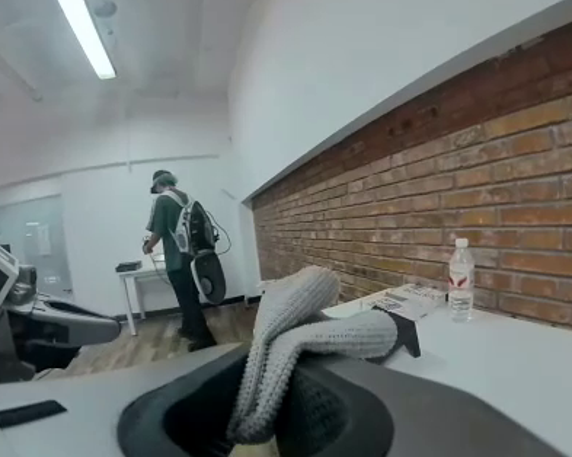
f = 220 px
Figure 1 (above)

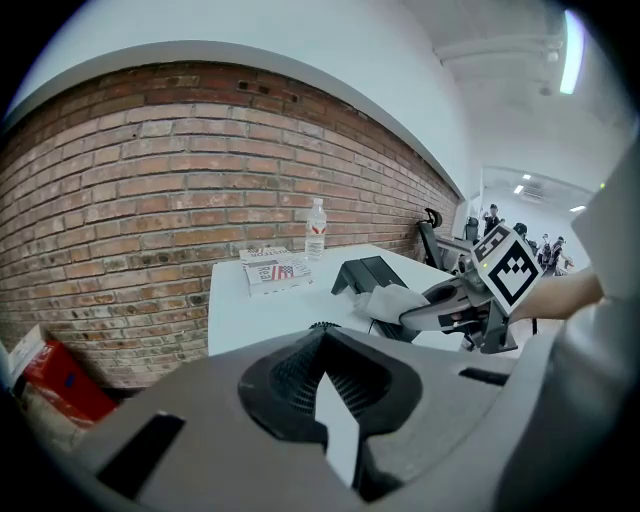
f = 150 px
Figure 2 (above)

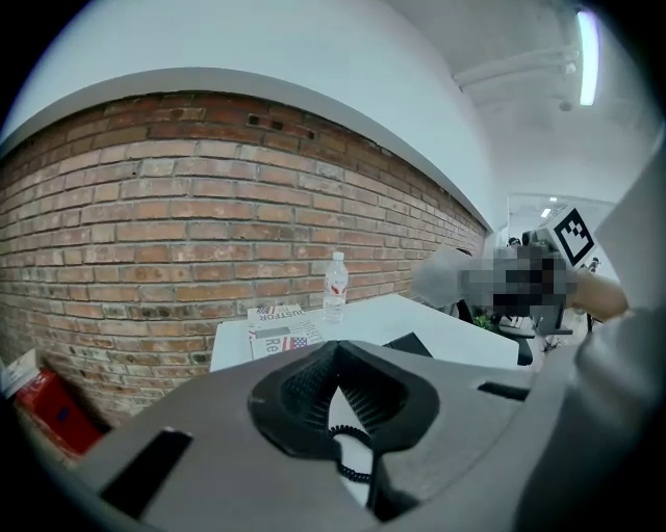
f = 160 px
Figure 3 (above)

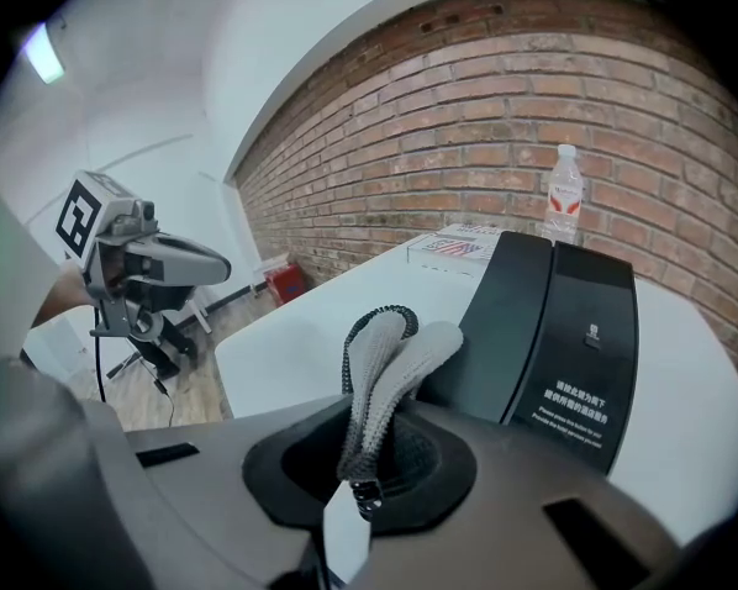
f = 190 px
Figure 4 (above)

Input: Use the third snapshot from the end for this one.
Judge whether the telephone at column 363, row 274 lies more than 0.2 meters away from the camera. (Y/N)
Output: Y
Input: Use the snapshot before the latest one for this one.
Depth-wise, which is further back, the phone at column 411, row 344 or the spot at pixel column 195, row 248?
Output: Looks like the spot at pixel column 195, row 248.
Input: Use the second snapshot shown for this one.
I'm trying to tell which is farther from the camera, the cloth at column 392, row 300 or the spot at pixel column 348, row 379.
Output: It would be the cloth at column 392, row 300.
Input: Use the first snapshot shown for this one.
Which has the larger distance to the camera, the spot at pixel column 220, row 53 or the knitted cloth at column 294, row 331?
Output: The spot at pixel column 220, row 53 sits farther back.
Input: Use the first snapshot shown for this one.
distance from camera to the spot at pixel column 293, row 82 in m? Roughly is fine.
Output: 1.2 meters, roughly.
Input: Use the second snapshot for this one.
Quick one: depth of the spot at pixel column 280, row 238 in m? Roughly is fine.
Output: Its depth is about 0.6 meters.
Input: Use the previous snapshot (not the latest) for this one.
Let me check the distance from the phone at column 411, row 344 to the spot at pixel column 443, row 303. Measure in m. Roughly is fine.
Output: They're about 0.1 meters apart.
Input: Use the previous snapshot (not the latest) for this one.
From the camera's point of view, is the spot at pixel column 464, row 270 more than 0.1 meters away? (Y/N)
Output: Y
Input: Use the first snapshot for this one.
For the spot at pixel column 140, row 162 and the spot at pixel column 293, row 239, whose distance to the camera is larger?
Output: The farther one is the spot at pixel column 140, row 162.
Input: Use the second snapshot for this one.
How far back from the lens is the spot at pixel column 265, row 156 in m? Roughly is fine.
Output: Somewhere near 0.5 meters.
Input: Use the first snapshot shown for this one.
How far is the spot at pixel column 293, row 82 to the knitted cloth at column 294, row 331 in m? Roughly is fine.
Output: roughly 1.4 meters
